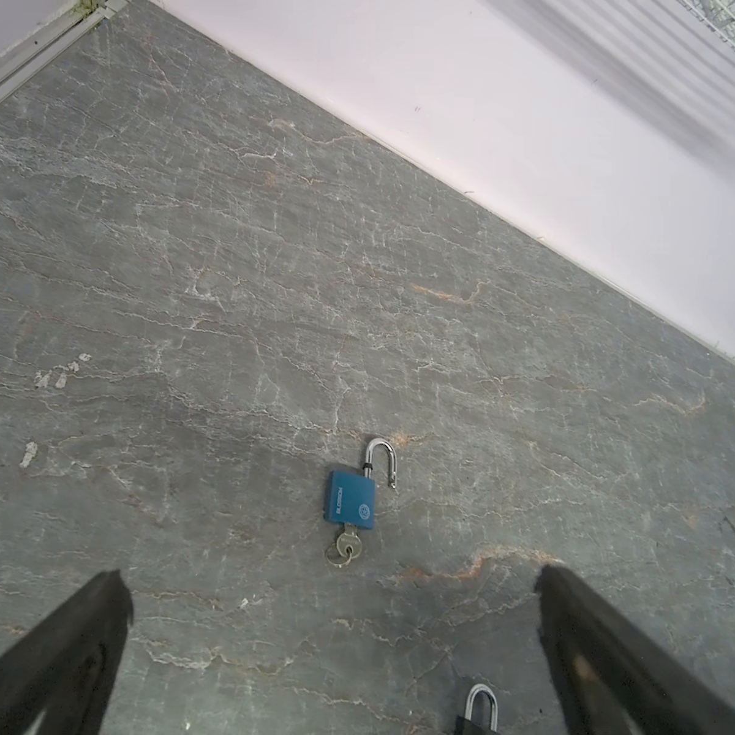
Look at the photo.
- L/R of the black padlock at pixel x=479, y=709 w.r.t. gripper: right
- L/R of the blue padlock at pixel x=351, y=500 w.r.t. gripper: right
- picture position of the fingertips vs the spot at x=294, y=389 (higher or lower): lower
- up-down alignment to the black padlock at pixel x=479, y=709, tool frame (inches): down 10
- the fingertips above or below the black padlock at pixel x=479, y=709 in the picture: above
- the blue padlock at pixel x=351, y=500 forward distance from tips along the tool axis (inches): 7
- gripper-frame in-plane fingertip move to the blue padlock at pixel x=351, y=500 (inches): right 1 / down 5
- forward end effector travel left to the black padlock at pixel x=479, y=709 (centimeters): 10
